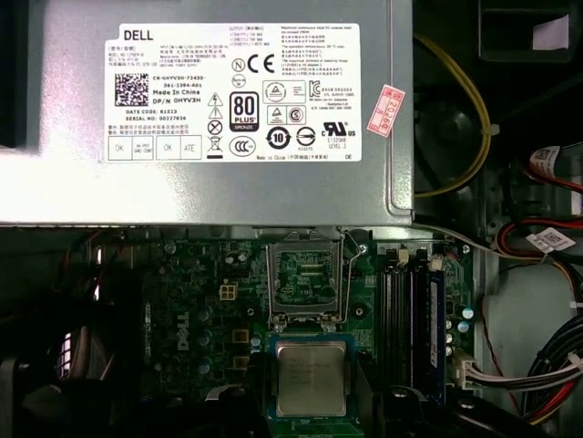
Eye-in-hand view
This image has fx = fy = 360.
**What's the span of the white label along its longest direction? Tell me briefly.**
Roughly 7.8 centimeters at its longest.

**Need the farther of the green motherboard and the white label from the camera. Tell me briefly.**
I think the green motherboard.

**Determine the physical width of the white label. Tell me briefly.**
About 4.2 centimeters across.

